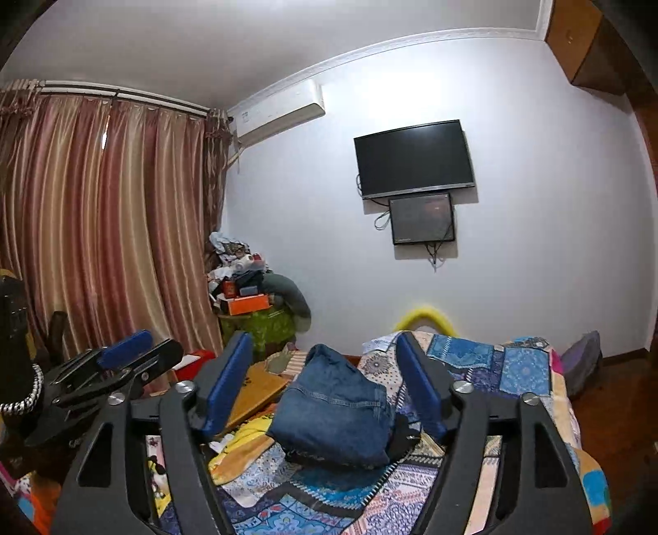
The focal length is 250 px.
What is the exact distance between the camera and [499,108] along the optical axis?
1071 mm

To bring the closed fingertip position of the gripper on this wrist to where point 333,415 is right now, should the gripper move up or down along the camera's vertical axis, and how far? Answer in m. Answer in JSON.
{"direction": "down", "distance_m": 0.244}

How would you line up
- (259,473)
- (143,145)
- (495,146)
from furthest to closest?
(143,145), (495,146), (259,473)

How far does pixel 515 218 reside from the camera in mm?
1170

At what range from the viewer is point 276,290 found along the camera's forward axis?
174.0 cm

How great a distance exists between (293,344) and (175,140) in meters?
2.006

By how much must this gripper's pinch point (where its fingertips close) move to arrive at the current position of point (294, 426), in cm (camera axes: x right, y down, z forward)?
(-5.1, 24.7, 27.5)

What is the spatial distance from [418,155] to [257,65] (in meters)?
1.433

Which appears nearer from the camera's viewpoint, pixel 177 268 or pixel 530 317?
pixel 530 317

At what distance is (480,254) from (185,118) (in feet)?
8.499

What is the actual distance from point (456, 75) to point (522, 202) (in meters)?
0.968

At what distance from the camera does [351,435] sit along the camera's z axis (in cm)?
39.4

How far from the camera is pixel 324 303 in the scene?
1.883 meters

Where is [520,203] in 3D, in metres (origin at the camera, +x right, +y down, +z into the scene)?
(1.202, -0.412, 1.137)

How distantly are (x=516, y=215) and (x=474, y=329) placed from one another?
2.495 feet

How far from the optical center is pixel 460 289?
1408 mm

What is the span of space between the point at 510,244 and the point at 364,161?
3.513ft

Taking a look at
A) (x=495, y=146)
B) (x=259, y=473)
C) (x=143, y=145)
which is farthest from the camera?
(x=143, y=145)

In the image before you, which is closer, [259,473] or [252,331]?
[259,473]

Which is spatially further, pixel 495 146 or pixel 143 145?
pixel 143 145

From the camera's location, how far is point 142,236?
1.457 m

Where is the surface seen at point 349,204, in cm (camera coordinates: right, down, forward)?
(19.1, -46.2, 168.8)

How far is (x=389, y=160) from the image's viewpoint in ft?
4.759

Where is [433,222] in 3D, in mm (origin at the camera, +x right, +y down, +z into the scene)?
(656, -293, 1368)

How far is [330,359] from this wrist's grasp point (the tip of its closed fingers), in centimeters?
47.8

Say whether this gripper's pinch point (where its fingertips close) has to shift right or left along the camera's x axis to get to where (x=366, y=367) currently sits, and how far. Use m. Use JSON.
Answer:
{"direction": "right", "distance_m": 0.147}

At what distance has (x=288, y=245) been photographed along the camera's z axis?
196.5 cm
